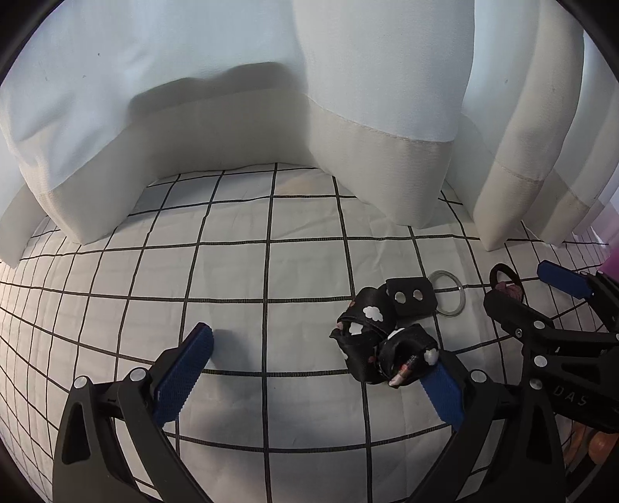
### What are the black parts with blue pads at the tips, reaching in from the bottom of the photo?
Gripper jaws

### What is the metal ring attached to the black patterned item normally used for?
Holding keys or clipping onto something

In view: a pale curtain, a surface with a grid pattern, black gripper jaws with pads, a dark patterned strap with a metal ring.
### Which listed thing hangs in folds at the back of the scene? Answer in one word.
Curtain

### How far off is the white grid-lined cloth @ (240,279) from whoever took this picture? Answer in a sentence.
That's 130mm.

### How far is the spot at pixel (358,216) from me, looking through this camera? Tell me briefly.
Looks like 156mm.

